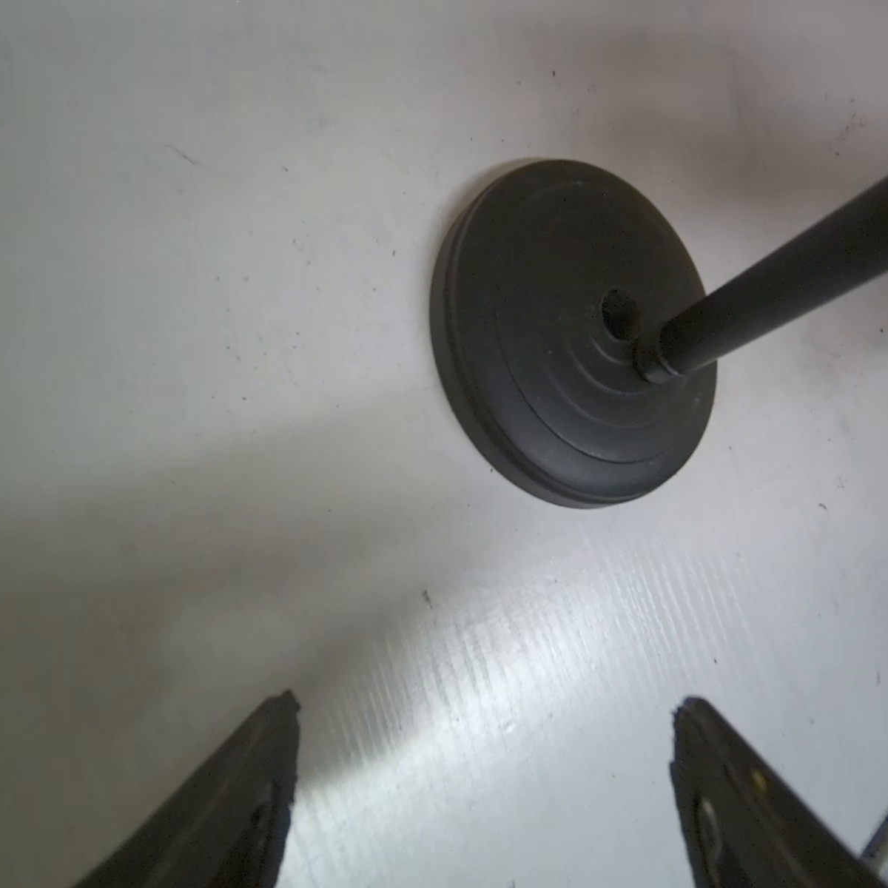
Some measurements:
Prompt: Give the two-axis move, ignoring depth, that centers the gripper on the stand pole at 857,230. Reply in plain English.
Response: In the plane at right angles to the fingers, the tool must move to align with the stand pole at 857,230 by 8 cm right and 8 cm up.

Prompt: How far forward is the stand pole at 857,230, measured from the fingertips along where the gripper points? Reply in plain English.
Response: In the gripper's forward direction, the gap from the tips to the stand pole at 857,230 measures 5 cm.

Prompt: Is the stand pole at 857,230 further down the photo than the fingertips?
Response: No.

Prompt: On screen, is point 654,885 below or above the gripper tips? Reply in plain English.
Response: In the shot, point 654,885 is below the gripper tips.

